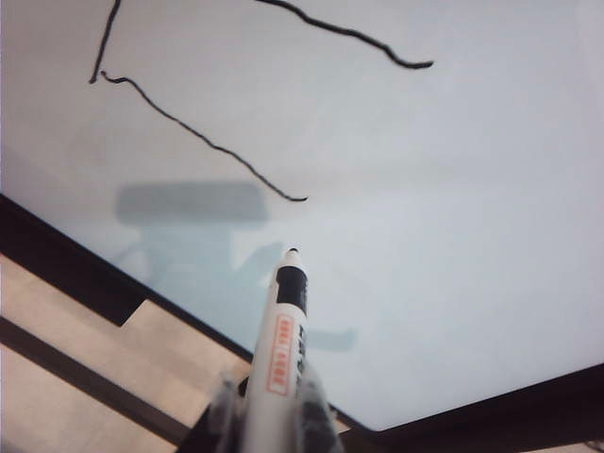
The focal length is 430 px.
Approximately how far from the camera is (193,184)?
0.760 feet

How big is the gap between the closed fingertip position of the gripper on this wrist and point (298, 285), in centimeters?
4.9

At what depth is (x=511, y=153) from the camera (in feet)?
0.510

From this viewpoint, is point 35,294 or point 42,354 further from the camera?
point 35,294

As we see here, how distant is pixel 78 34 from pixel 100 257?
0.595 ft

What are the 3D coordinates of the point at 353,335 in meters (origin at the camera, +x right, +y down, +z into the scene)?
(0.029, 0.069, 0.269)

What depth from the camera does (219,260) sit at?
27.0 cm

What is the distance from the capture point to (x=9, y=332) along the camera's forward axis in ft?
2.120

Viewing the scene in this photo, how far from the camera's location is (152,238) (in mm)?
284

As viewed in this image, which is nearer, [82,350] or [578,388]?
[578,388]

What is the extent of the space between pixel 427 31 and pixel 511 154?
0.053 meters

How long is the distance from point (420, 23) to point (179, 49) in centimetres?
9.9

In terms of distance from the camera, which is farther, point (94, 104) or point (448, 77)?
point (94, 104)

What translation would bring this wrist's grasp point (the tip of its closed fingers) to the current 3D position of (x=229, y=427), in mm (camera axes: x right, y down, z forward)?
(-6, 1, -15)

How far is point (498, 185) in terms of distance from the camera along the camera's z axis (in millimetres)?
165

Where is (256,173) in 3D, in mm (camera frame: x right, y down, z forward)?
(-25, -25, 210)

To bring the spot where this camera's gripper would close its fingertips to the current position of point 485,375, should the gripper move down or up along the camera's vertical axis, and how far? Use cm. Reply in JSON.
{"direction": "down", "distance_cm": 4.8}

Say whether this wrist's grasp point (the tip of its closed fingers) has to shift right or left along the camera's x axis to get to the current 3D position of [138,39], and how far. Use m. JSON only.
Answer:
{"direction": "left", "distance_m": 0.063}

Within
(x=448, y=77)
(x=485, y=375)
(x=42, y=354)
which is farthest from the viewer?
(x=42, y=354)

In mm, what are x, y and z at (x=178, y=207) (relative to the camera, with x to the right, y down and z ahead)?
(-75, -10, 250)

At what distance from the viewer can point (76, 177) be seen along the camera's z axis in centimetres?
27.0

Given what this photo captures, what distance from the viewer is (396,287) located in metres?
0.225

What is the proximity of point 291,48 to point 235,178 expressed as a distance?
7.7 cm

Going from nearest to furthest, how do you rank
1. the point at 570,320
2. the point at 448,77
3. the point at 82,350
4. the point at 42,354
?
the point at 448,77, the point at 570,320, the point at 42,354, the point at 82,350

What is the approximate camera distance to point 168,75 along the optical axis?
0.625 ft

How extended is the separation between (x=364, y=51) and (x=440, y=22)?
0.087 ft

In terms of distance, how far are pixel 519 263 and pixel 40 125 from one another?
26.4 cm
